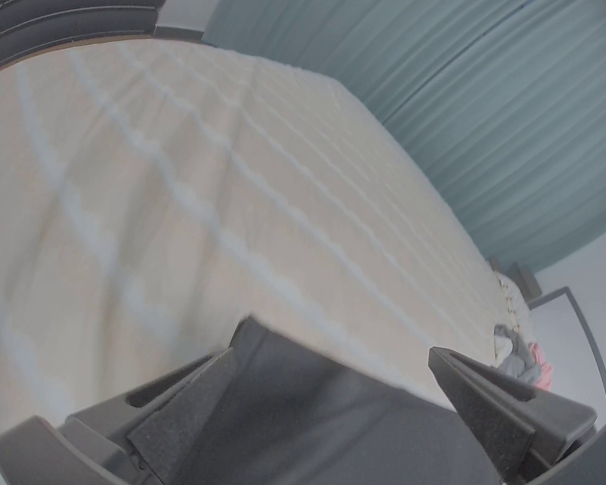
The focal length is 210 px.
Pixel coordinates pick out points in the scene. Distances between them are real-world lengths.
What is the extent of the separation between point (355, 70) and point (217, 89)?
1.21m

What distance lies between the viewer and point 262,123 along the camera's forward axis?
0.29 metres

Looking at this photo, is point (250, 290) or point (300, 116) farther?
point (300, 116)

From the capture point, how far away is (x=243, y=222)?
183mm

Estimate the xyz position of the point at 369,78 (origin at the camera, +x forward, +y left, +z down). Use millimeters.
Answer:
(1051, -365, -994)

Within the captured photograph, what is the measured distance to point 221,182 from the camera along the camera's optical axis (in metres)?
0.19

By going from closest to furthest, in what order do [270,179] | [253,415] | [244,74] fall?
[253,415] → [270,179] → [244,74]

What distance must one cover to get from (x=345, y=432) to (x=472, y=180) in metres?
1.54

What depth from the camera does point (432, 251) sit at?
43.0 cm

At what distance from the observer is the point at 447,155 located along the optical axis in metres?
1.09

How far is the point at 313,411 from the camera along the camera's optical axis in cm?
12.2

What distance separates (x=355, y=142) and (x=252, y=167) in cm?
36.3

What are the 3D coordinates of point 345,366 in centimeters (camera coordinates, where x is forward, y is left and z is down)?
(15.1, -3.1, 9.8)

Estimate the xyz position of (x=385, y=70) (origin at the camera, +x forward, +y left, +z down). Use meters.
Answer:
(0.981, -0.448, -1.019)

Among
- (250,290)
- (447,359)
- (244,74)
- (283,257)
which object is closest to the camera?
(447,359)

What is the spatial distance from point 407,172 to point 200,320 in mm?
773

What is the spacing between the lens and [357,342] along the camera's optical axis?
0.18m

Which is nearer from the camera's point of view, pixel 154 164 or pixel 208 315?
pixel 208 315

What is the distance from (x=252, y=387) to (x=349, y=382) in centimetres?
7.8

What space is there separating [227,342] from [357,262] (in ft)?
0.55

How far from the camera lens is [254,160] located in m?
0.23

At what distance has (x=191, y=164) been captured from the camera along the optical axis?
0.593 ft

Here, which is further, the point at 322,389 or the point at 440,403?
the point at 440,403
